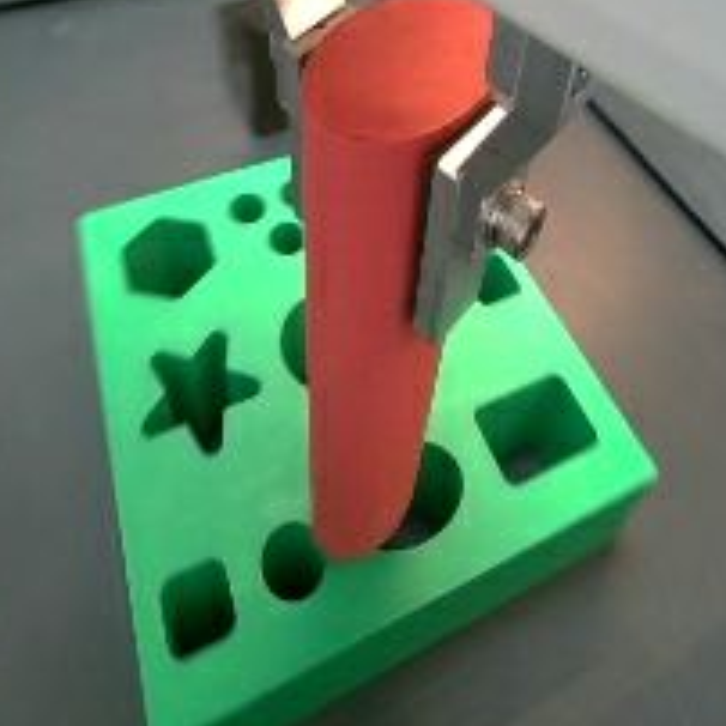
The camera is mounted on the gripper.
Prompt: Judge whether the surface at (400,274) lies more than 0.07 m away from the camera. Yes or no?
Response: Yes.

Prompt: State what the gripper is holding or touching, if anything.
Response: The gripper is holding a red cylinder between its metal fingers.

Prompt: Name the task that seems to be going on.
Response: Inserting a peg into a hole

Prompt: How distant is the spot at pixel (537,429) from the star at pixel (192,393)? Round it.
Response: A string stretched from the star at pixel (192,393) to the spot at pixel (537,429) would measure 0.19 m.

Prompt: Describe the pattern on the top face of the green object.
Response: Cut-out holes of various shapes

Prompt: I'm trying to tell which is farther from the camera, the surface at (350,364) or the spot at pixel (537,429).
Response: In terms of distance to the camera, between the surface at (350,364) and the spot at pixel (537,429) the larger belongs to the spot at pixel (537,429).

